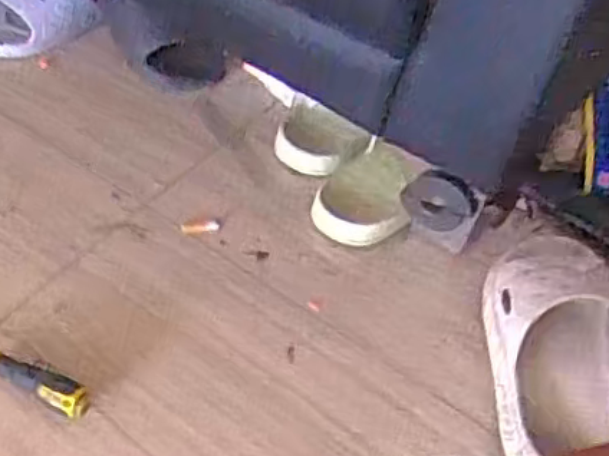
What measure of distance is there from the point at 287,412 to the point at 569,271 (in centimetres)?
26.3

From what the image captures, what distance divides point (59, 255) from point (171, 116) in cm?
22.7

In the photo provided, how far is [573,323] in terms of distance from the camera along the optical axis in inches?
28.25

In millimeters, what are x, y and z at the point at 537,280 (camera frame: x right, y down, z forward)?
(189, 44, 712)

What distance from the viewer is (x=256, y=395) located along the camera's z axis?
0.661m

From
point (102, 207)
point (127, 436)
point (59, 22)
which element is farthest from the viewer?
point (59, 22)

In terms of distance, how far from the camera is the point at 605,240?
831 mm

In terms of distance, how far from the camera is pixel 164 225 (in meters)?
0.764

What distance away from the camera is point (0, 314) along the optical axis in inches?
26.19

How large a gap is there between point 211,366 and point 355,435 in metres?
0.127

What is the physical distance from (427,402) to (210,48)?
1.372ft

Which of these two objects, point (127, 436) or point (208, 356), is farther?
point (208, 356)

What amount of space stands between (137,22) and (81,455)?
52.2cm

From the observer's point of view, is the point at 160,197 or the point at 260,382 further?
the point at 160,197

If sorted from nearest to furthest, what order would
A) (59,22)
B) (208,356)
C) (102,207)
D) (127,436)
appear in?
(127,436) < (208,356) < (102,207) < (59,22)

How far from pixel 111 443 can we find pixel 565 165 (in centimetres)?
53.2

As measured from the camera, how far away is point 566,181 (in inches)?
33.79

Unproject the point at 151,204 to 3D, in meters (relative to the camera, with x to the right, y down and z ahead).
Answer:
(-0.150, -0.023, 0.785)

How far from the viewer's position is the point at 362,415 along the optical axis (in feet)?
2.206

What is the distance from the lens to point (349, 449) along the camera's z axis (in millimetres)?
646

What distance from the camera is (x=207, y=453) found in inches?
24.29

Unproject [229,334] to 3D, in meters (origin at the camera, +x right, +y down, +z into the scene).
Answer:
(-0.065, 0.092, 0.694)

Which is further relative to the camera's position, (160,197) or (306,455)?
(160,197)
